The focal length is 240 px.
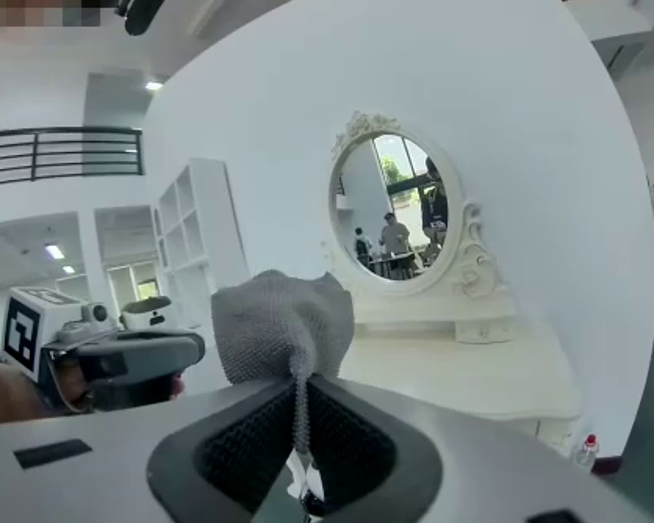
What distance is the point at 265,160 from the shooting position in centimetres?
111.5

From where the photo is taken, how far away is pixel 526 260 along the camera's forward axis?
60.6cm

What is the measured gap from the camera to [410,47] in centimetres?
64.1

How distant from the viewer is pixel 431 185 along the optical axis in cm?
74.7

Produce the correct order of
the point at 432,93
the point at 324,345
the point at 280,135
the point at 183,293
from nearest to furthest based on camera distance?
the point at 324,345
the point at 432,93
the point at 280,135
the point at 183,293

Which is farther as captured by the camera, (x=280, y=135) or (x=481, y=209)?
(x=280, y=135)

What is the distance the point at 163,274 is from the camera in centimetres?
164.3

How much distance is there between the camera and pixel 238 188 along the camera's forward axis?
4.158ft

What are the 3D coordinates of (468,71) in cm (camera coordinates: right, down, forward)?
(46.7, -60.1, 57.2)

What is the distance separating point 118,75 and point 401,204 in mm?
4315

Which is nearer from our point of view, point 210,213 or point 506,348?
point 506,348

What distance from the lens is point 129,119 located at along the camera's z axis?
247.4 centimetres

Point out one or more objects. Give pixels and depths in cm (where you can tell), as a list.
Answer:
- oval mirror (398, 224)
- cloth (282, 318): 12.1 cm

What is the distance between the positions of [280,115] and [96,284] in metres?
2.42

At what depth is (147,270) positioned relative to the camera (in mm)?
2932

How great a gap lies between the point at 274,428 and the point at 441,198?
0.81 meters

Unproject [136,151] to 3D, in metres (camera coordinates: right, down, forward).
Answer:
(-2.411, -1.411, 2.287)

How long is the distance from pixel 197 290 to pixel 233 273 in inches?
17.87
